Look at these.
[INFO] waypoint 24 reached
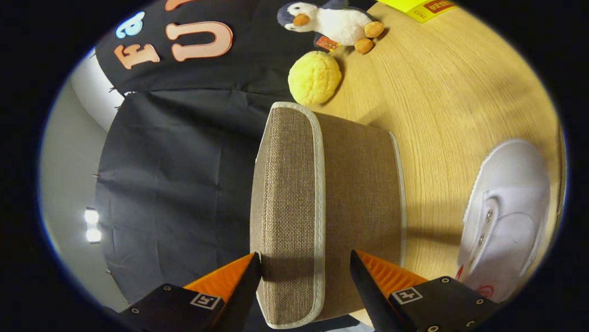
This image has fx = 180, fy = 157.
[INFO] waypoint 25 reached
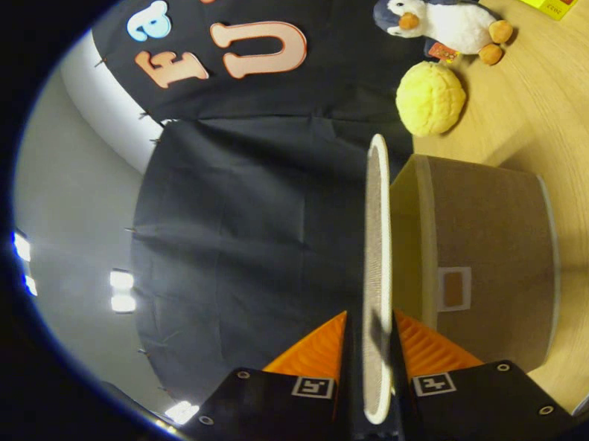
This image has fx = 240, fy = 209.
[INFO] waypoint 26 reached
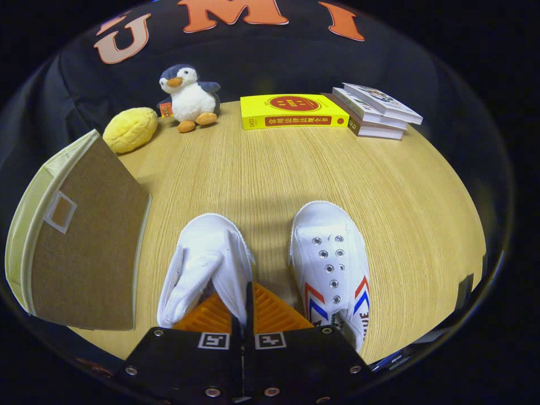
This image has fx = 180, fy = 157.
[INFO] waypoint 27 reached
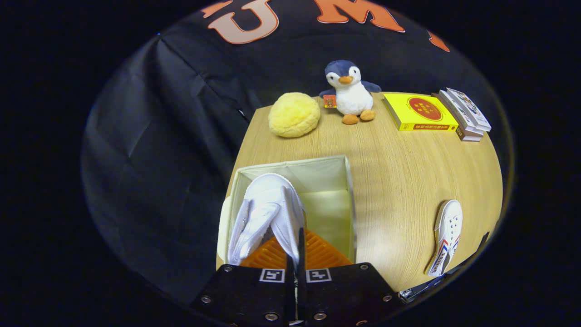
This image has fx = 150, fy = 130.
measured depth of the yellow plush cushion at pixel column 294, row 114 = 0.371 metres
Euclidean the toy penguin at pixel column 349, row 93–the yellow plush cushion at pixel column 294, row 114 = 0.173 metres
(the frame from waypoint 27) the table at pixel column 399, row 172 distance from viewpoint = 0.301 metres
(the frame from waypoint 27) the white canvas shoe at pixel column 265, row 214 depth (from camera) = 0.127 metres
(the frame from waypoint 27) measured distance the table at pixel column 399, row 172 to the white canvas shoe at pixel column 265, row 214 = 0.333 metres
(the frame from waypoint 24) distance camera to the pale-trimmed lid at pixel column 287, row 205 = 0.141 metres
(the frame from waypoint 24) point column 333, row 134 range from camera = 0.193 metres
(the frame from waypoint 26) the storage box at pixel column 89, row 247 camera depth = 0.115 metres
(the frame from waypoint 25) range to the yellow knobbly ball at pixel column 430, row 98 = 0.314 metres
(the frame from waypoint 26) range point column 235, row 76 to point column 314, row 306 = 0.730 metres
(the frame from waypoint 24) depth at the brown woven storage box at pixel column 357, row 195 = 0.179 metres
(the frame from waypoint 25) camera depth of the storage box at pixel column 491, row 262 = 0.142 metres
